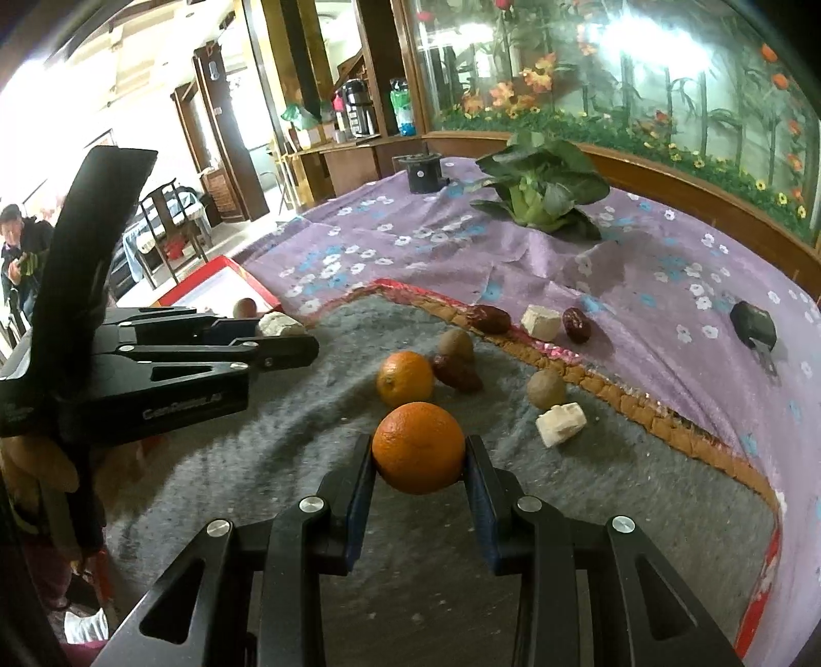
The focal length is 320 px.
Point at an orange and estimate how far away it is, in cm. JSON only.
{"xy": [417, 443], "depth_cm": 10.1}
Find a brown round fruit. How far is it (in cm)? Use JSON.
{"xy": [545, 388], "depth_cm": 15.7}
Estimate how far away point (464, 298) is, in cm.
25.3
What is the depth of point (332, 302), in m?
0.27
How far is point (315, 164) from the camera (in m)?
1.80
